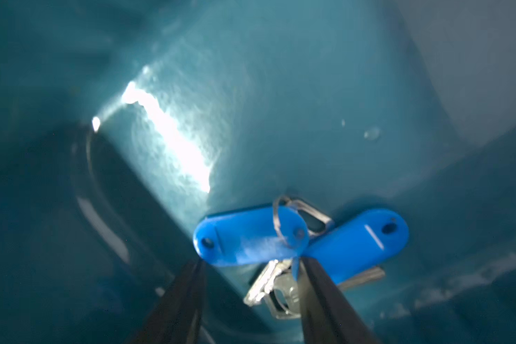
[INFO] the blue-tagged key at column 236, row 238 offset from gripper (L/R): 0.007 m left
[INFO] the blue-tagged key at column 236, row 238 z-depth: 0.095 m
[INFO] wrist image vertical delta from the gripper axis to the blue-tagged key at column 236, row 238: 0.012 m up
